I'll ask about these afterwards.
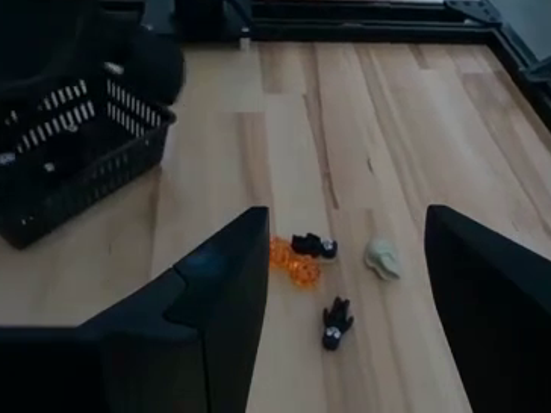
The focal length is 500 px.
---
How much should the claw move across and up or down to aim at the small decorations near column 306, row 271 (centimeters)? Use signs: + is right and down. (-0.5, 15.8)
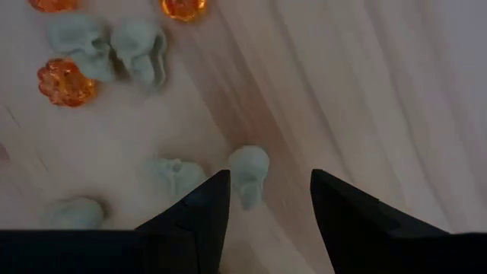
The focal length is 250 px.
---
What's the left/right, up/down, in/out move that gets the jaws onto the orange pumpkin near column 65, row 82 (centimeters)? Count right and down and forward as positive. (-9.9, -3.9, 2.7)
